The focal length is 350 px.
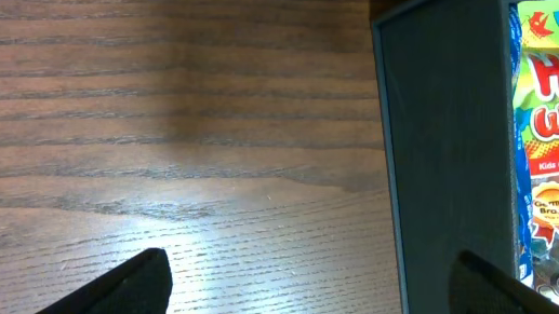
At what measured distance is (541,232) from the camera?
6.45 inches

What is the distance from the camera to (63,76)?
152 mm

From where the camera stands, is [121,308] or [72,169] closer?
[121,308]

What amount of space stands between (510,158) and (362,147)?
82mm

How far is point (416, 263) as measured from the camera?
0.566 ft

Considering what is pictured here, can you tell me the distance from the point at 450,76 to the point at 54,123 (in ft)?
0.523

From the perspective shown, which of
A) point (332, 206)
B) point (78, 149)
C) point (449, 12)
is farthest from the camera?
point (332, 206)

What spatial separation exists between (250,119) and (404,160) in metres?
0.075

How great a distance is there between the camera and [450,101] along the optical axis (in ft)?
0.395

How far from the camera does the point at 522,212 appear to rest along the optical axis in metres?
0.148

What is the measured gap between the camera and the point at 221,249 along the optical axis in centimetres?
17.5

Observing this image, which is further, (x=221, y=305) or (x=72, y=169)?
(x=221, y=305)

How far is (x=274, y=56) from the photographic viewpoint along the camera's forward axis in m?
0.162

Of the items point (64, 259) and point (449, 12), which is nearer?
point (449, 12)

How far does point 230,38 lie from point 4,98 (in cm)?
9.5

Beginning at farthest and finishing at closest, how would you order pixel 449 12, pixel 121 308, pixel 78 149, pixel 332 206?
pixel 332 206 → pixel 78 149 → pixel 449 12 → pixel 121 308

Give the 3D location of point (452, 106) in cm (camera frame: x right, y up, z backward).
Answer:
(6.1, 1.8, -11.9)

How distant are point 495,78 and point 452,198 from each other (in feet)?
0.168

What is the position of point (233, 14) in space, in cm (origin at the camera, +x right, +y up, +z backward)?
(-2.1, 6.4, -15.6)

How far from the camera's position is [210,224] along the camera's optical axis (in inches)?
6.77

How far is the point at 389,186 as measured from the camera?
0.592 ft

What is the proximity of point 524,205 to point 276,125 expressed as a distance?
119 mm

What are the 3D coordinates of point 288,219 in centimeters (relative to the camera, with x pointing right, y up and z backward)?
(0.5, -3.1, -17.7)
